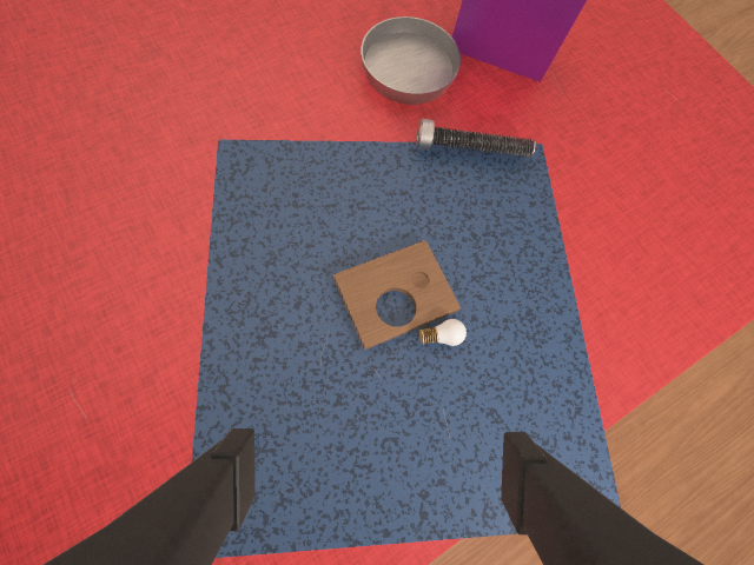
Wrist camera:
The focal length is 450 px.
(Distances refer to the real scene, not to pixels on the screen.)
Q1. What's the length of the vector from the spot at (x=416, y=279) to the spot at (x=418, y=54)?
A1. Around 28.2 centimeters

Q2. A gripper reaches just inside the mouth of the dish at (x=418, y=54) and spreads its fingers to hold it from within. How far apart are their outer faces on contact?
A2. Around 10.9 centimeters

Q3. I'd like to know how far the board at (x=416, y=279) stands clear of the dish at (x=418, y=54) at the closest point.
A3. Around 16.8 centimeters

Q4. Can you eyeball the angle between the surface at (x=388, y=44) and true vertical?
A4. Around 90 deg

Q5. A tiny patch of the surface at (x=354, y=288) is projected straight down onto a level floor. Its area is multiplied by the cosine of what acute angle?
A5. Around 0 deg

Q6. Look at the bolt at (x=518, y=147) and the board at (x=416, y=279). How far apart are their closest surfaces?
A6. Around 10.4 centimeters

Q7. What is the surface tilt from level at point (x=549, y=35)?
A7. Around 90 deg

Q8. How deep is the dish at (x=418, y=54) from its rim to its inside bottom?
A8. Around 1.7 centimeters

